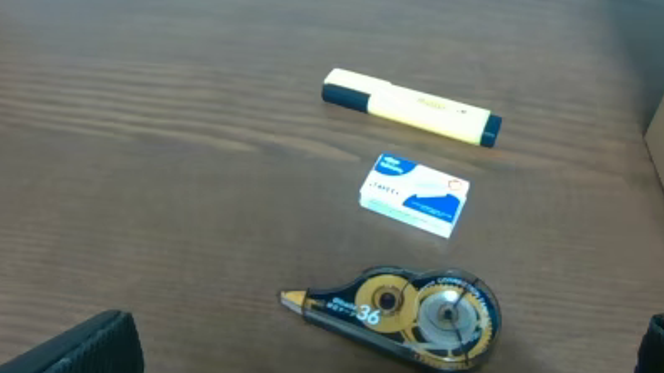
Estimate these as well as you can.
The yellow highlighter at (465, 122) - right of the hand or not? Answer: yes
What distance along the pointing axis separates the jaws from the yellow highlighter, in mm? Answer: about 239 millimetres
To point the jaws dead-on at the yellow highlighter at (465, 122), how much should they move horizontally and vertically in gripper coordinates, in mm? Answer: right: 50 millimetres, down: 60 millimetres
